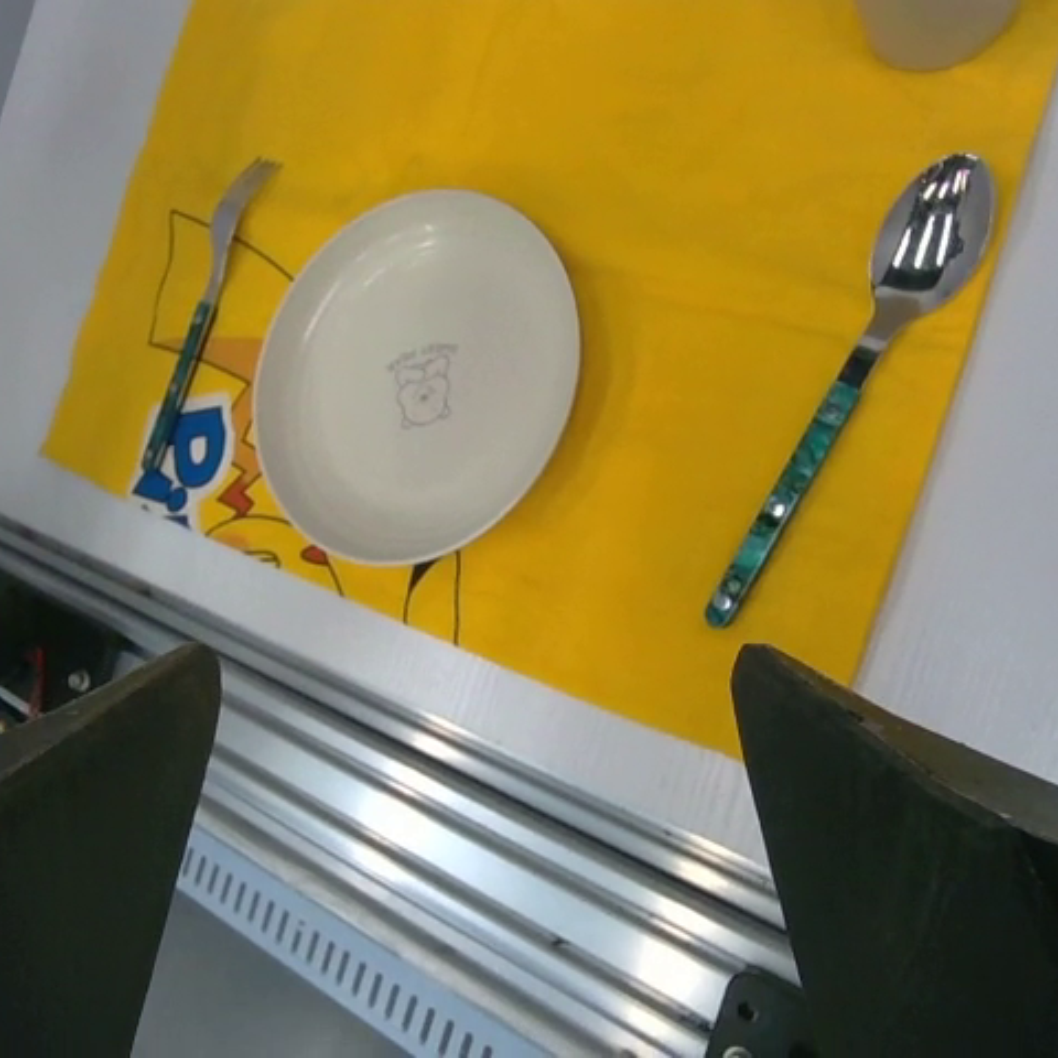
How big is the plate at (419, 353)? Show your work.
Actual size ~ 19.8 cm
Edge pixels: (329, 552), (504, 203)
Size in pixels = sqrt((504 - 329)**2 + (552 - 203)**2) = 390 px
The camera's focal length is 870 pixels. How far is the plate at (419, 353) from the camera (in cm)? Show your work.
Depth = focal length * actual size / size in pixels = 870 * 19.8 / 390 = 44.2 cm
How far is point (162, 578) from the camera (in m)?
0.546
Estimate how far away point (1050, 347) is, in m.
0.331
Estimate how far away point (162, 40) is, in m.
0.612
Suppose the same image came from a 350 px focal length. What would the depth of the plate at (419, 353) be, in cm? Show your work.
Depth = focal length * actual size / size in pixels = 350 * 19.8 / 390 = 17.8 cm
